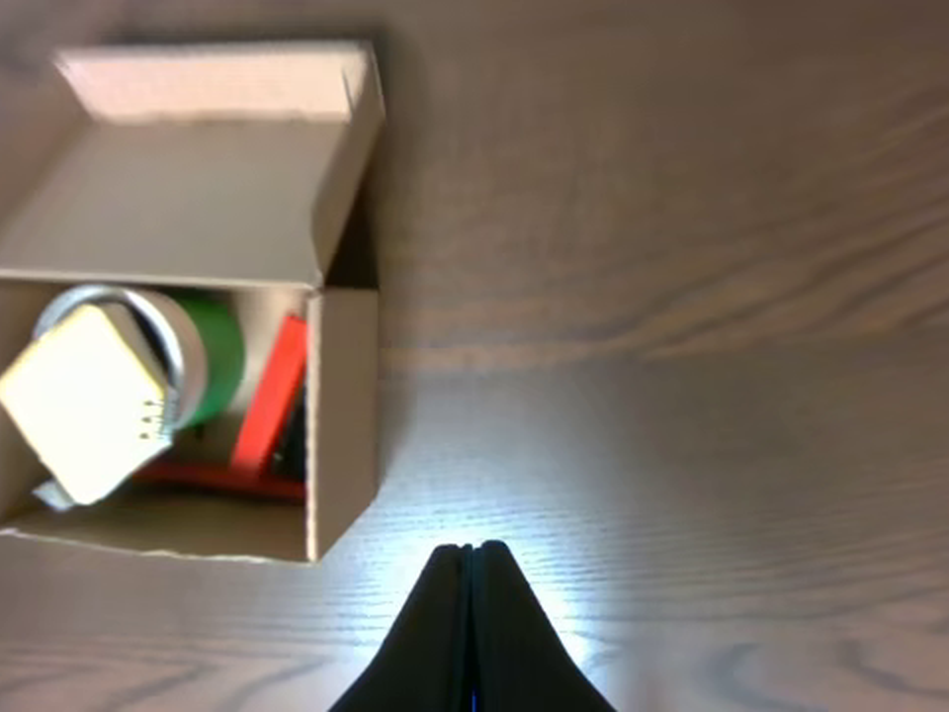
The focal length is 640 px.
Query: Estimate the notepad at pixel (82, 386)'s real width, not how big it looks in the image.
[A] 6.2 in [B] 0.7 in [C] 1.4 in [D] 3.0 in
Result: D
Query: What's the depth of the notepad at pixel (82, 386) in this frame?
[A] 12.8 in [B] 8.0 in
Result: A
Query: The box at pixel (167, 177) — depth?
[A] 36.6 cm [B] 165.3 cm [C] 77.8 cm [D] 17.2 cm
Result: A
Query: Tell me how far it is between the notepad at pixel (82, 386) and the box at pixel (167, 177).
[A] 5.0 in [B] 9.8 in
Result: A
